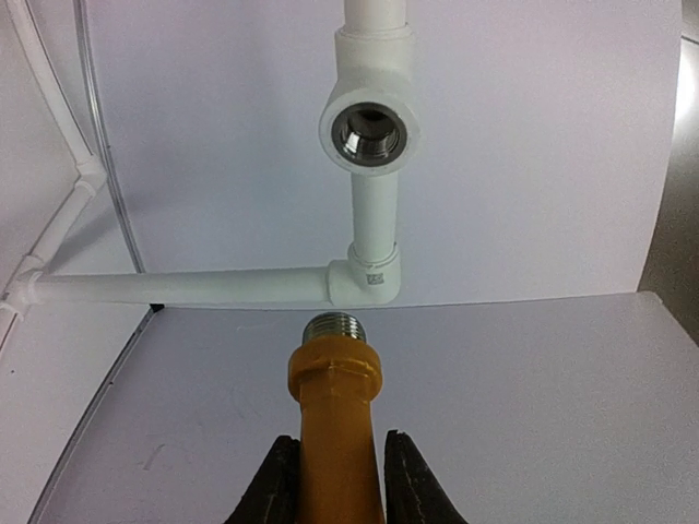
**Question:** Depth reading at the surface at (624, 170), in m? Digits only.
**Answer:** 0.48

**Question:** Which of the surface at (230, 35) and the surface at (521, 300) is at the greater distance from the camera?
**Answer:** surface at (521, 300)

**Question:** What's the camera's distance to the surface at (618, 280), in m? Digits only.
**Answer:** 0.58

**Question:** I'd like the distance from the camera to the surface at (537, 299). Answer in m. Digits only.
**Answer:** 0.61

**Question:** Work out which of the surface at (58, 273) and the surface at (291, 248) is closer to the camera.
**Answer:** surface at (58, 273)

